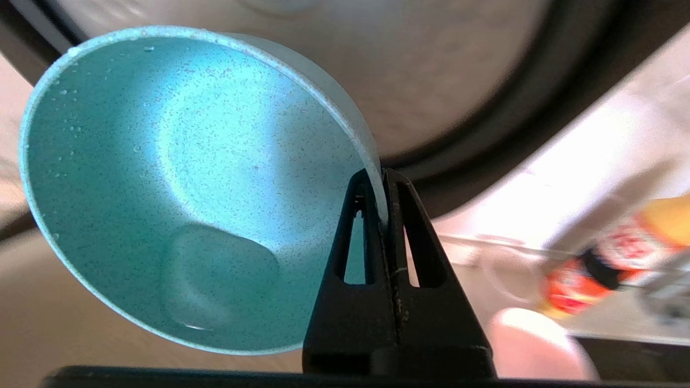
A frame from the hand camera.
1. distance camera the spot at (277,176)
Maybe 16.2cm.
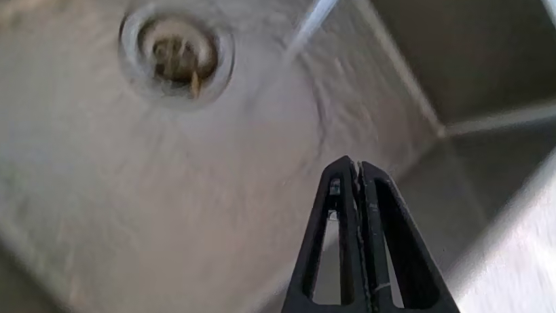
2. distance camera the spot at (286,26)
Maybe 58.0cm.
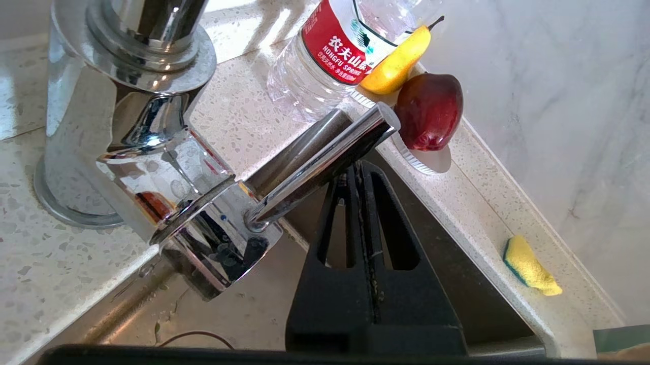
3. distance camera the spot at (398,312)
Maybe 7.0cm.
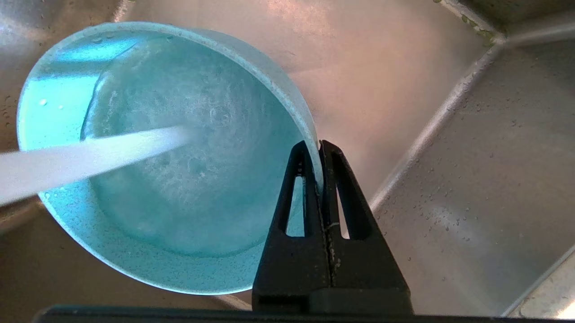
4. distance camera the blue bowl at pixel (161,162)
Maybe 16.9cm.
